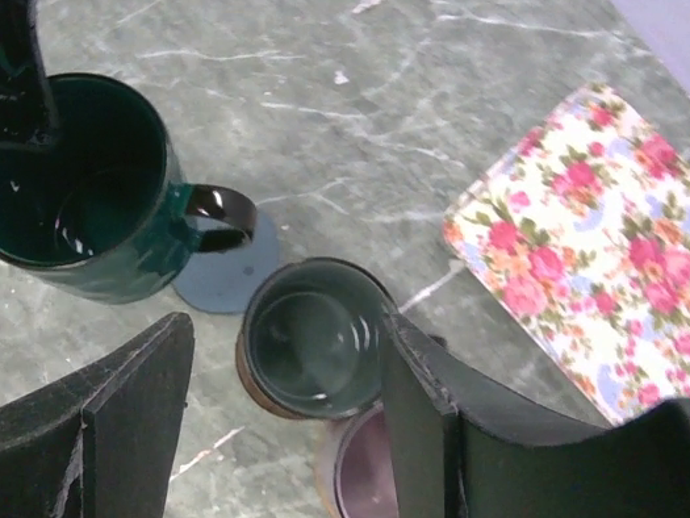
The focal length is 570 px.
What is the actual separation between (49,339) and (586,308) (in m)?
0.398

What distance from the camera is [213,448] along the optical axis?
38.0 centimetres

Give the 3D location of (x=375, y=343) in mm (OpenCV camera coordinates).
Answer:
(18, 51, 349)

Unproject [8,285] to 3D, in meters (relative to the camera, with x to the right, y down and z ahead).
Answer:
(-0.231, 0.018, 0.376)

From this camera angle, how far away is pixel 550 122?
0.492 m

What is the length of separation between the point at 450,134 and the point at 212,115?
0.634 feet

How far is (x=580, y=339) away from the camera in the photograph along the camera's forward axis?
0.451 m

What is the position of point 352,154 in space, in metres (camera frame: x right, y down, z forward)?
(0.005, -0.083, 0.452)

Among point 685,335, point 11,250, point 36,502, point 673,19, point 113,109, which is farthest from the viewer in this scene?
point 673,19

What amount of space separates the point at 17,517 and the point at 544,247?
1.474ft

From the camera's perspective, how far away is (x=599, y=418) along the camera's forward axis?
17.41 inches

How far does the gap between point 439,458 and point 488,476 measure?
2.1 cm

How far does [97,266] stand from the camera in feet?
0.721

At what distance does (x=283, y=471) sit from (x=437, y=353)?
30.8 centimetres

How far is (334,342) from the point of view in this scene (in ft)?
1.265

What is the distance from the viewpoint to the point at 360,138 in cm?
45.7

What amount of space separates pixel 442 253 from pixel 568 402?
14.6 cm

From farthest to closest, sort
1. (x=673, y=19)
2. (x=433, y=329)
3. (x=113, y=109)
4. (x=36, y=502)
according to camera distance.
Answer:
(x=673, y=19) → (x=433, y=329) → (x=113, y=109) → (x=36, y=502)

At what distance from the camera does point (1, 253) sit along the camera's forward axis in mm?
215

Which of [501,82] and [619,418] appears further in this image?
[501,82]

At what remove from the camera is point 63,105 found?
24.8cm

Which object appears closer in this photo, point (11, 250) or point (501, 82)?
point (11, 250)
